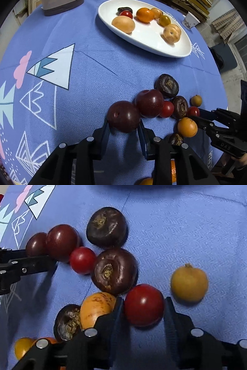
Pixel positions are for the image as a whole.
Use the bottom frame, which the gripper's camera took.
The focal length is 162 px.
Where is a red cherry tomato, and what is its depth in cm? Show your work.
Location: (144, 305)
Edges: (144, 283), (144, 327)
Size in pixels = 327 − 283 = 44 px
Real size ≈ 3.3 cm
Depth = focal length × real size / size in pixels = 162 × 3.3 / 44 = 12.2 cm
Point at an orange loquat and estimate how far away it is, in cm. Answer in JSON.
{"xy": [97, 307], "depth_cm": 11.1}
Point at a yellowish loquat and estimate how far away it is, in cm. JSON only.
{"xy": [189, 283], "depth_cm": 10.9}
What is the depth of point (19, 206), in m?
0.265
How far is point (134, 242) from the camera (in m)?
0.154
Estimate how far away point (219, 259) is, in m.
0.127
